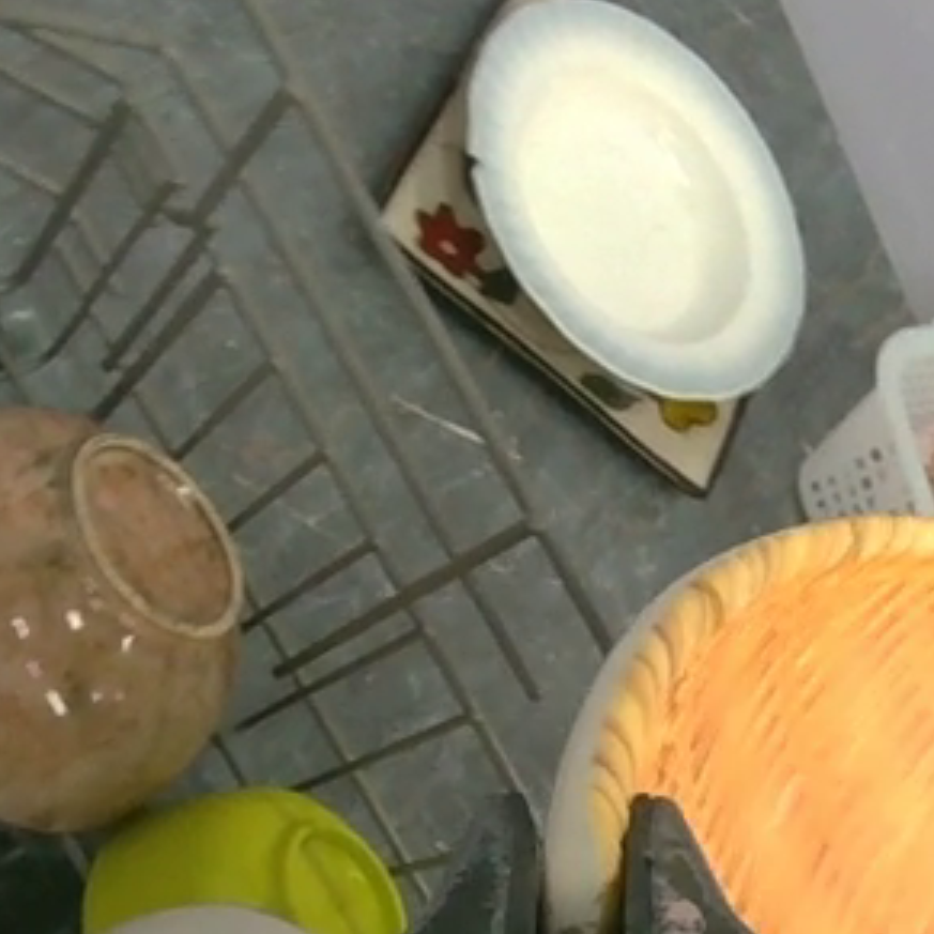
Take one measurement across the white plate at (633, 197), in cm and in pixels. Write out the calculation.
Real size: about 20.8 cm
Opposite edges: (524, 7), (745, 394)
Size in the image = sqrt((745 - 524)^2 + (394 - 7)^2) = 446 px
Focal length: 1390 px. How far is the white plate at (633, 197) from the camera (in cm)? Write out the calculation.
Depth = focal length * real size / size in the image = 1390 * 20.8 / 446 = 64.8 cm
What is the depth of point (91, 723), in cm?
37.1
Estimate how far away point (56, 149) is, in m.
0.54
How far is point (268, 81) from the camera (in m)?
0.61
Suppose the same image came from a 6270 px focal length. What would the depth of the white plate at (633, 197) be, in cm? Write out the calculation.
Depth = focal length * real size / size in the image = 6270 * 20.8 / 446 = 292.4 cm
